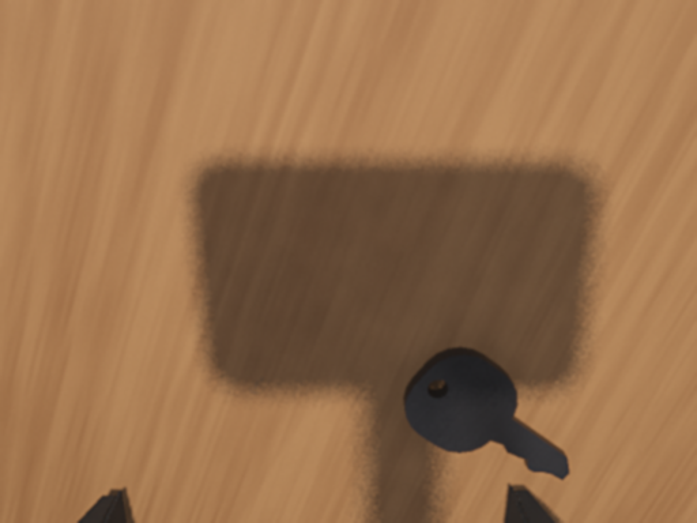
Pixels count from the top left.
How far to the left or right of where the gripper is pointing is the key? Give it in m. right 0.030 m
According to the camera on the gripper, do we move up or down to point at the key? up
